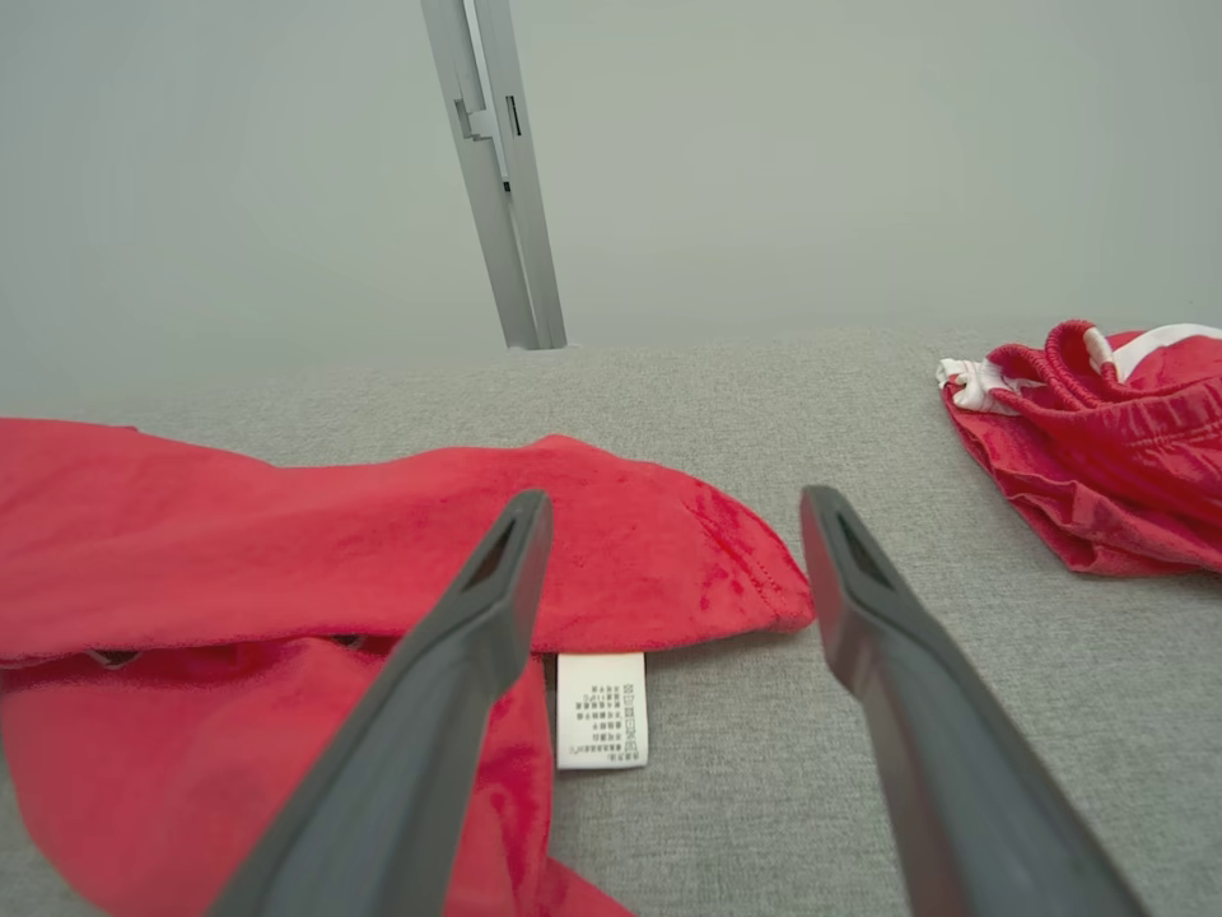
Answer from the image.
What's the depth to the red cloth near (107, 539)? 21 cm
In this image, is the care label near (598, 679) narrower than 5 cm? yes
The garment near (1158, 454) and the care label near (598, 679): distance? 20 cm
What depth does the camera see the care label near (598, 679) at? 19 cm
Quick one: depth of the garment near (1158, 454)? 21 cm
